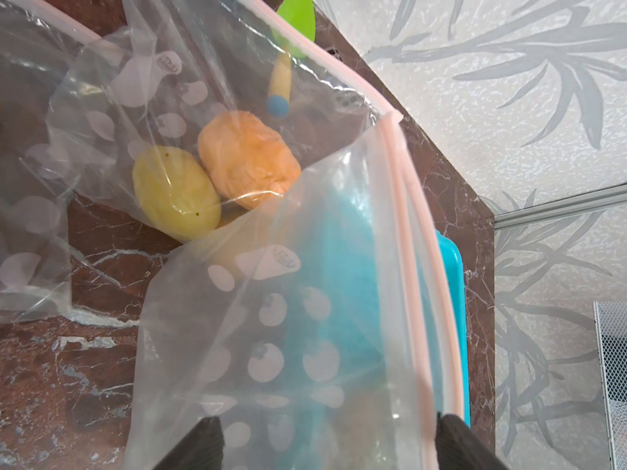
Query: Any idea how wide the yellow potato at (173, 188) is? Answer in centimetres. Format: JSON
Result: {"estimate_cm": 5.1}
